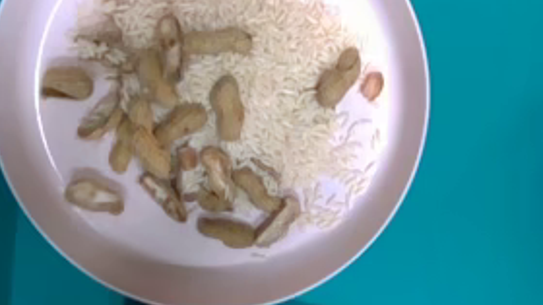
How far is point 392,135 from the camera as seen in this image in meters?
0.288

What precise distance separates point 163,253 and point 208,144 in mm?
59

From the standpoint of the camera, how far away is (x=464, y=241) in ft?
1.017

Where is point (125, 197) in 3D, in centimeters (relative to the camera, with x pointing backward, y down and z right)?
(-28.9, 2.1, -6.6)

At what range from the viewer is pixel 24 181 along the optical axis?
10.83 inches

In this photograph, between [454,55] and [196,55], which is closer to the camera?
[196,55]

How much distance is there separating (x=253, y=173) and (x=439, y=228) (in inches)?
3.87

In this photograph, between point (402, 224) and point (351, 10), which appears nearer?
point (351, 10)

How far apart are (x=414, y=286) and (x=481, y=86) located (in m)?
0.104

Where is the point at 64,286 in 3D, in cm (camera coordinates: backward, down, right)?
(-30.3, 6.5, -9.9)

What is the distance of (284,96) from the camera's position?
0.279 metres

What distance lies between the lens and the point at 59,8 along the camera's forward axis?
27.2 centimetres

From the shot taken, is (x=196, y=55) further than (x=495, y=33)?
No

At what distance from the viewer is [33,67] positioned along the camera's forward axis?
0.902 feet

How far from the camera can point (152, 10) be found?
0.895 ft

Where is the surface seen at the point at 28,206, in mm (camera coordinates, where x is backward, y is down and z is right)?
(-274, 24, -105)

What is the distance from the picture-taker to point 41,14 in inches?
10.62

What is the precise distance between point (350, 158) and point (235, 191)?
55 millimetres

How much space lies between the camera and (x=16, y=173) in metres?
0.273

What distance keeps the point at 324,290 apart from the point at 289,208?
0.049 metres

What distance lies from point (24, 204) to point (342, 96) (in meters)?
0.146
